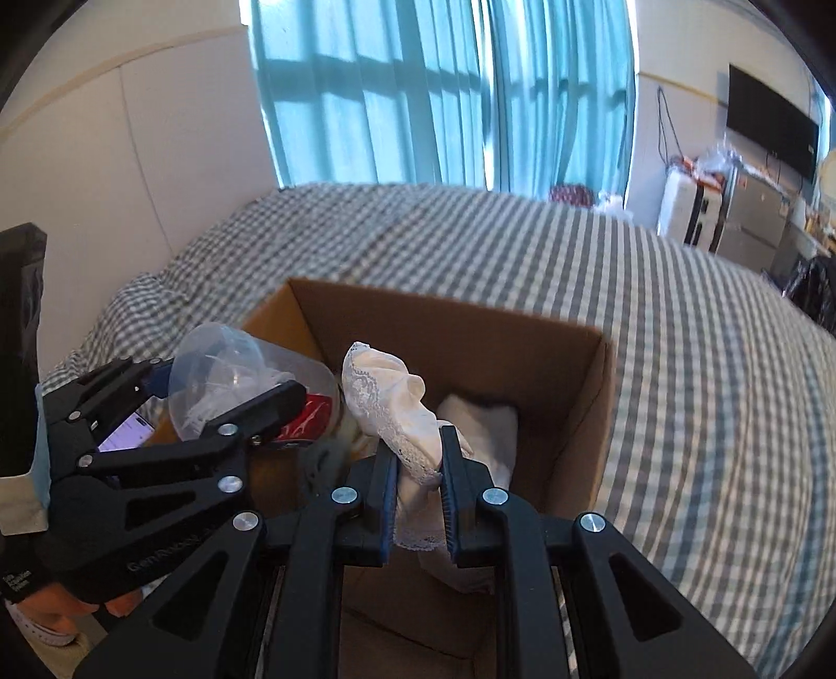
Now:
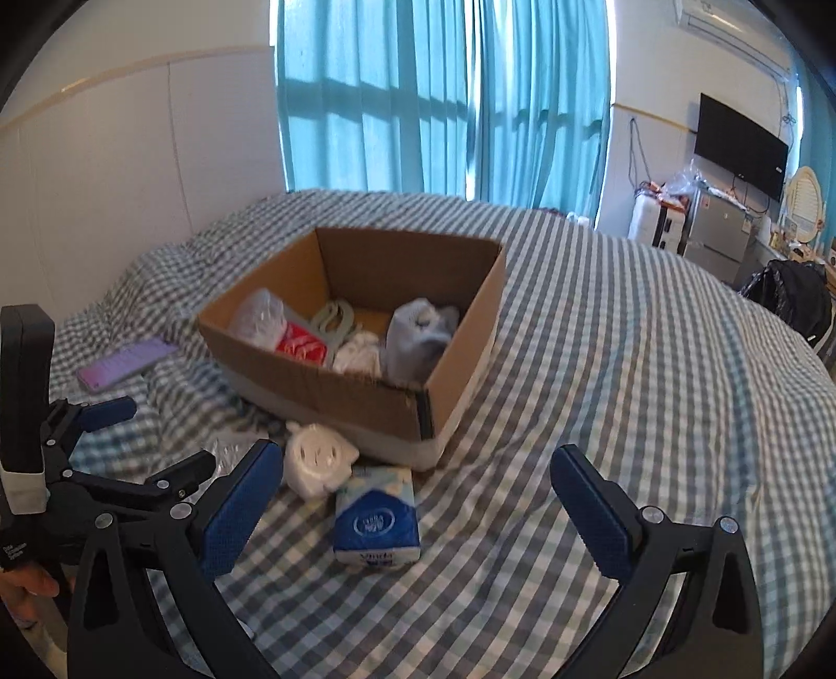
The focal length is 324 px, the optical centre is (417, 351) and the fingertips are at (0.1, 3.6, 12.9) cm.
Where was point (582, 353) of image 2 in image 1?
[676, 463]
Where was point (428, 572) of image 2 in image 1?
out of view
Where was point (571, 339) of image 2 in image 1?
[661, 438]
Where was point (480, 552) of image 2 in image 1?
out of view
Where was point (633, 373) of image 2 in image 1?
[730, 493]
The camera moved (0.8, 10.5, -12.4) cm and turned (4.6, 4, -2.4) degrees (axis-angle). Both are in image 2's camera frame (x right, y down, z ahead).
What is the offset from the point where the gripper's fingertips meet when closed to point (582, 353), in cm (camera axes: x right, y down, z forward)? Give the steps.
Match in image 1: (676, 463)
Lens distortion: too large to triangulate
Depth ≈ 30.6 cm
Right of the camera ≈ 17.2 cm
Down from the camera ≈ 0.2 cm
Offset = (right, down, depth) − fingertips = (17.2, 0.2, 30.6) − (0.1, 3.6, 12.9) = (17.1, -3.4, 17.7) cm
Between the fingers? no
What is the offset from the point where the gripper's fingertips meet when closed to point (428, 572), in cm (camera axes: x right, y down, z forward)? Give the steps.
Match in image 1: out of view, so can't triangulate
Depth ≈ 16.8 cm
Right of the camera ≈ 0.7 cm
Down from the camera ≈ 13.9 cm
Offset = (right, down, depth) − fingertips = (0.7, 13.9, 16.8) − (0.1, 3.6, 12.9) = (0.6, 10.3, 3.9) cm
Between the fingers? no
